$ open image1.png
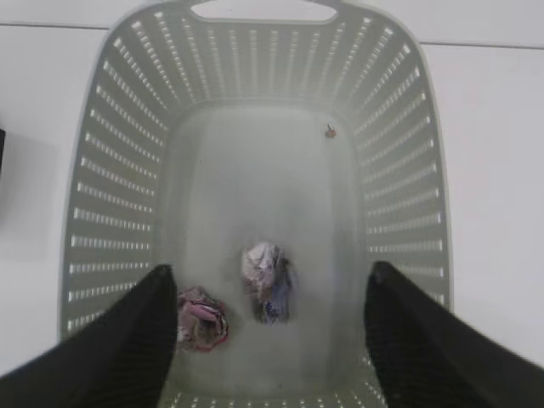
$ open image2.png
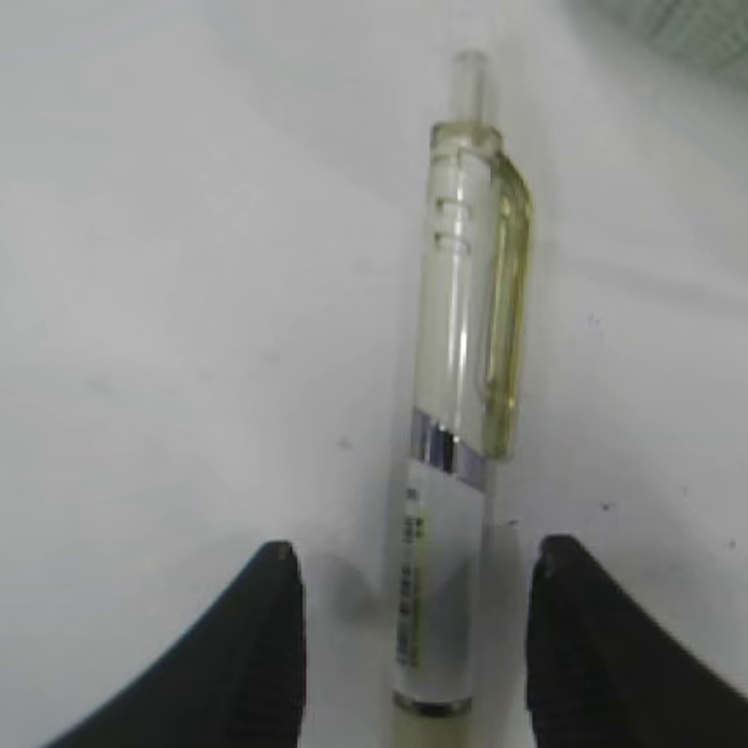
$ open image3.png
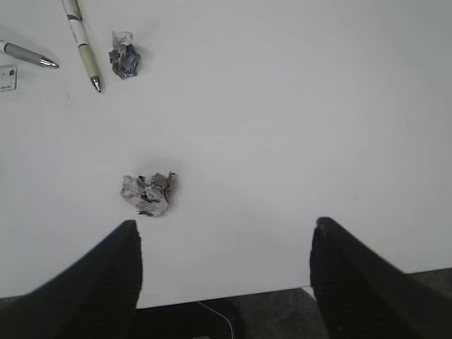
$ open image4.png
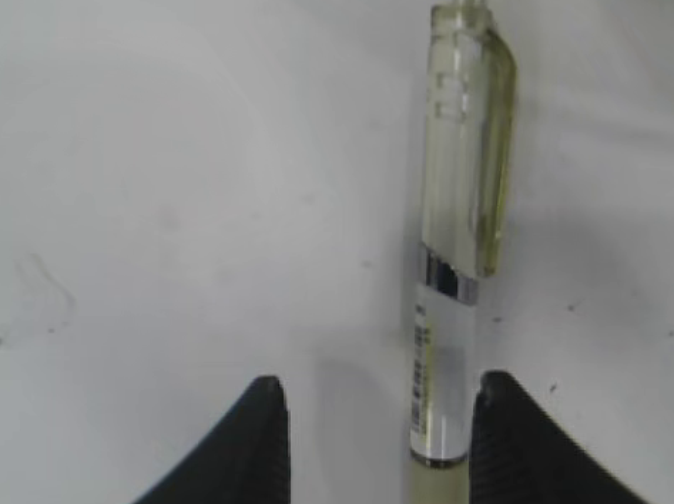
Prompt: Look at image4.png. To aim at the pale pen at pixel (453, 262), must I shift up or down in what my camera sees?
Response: Go up to aim at the pale pen at pixel (453, 262).

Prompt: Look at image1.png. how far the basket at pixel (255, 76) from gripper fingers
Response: Close to 15.8 cm.

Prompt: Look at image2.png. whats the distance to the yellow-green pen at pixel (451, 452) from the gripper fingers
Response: Around 1.7 cm to the yellow-green pen at pixel (451, 452).

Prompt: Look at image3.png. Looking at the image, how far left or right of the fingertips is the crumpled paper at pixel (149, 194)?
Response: Probably 6.5 cm left.

